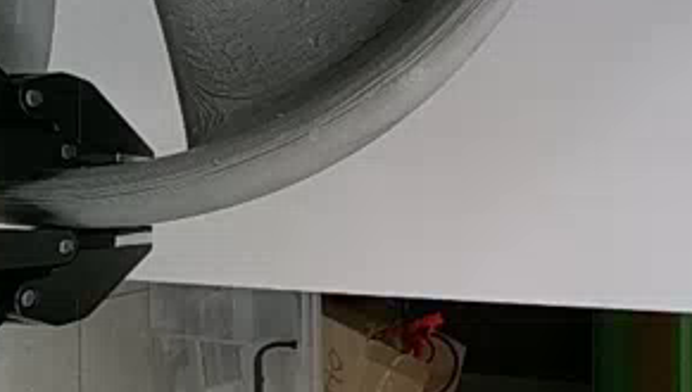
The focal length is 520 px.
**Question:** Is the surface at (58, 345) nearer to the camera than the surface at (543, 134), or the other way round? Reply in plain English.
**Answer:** The surface at (543, 134) is nearer the lens.

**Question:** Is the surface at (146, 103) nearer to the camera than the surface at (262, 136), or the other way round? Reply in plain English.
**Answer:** The surface at (262, 136) is nearer the lens.

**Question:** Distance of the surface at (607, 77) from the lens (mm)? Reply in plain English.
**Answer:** It's 363 mm away.

